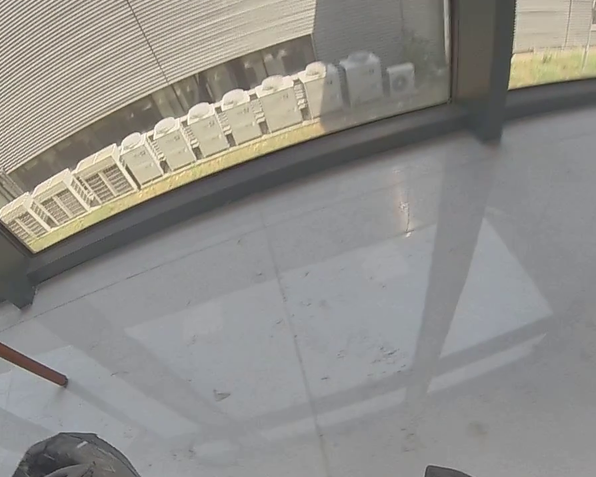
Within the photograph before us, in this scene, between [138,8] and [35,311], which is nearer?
[138,8]

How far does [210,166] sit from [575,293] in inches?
32.01

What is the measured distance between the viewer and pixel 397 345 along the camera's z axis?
1.711ft

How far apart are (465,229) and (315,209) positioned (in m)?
0.308

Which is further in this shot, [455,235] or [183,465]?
[455,235]

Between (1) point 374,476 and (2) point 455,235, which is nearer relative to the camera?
(1) point 374,476

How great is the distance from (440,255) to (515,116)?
19.45 inches

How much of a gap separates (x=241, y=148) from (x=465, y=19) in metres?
0.591

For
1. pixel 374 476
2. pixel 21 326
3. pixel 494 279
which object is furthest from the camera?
pixel 21 326

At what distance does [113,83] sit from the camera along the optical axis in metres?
0.656

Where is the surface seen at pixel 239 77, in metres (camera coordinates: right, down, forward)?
(-0.120, -0.351, 0.723)

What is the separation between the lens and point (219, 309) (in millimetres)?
649

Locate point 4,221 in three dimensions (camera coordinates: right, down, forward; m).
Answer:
(-0.810, -0.083, 0.774)

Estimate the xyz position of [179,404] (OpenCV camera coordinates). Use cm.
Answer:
(-20.5, 28.5, 53.2)

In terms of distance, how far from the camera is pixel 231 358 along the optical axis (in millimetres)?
572

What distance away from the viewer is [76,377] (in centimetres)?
61.9

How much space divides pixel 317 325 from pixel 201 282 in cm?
27.3

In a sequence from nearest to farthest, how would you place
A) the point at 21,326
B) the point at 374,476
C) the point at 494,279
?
the point at 374,476, the point at 494,279, the point at 21,326

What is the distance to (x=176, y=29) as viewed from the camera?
0.622 meters

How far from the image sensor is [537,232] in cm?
59.4

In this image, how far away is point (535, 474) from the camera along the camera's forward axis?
348 mm

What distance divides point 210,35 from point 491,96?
0.602 m

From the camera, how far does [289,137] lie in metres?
0.842
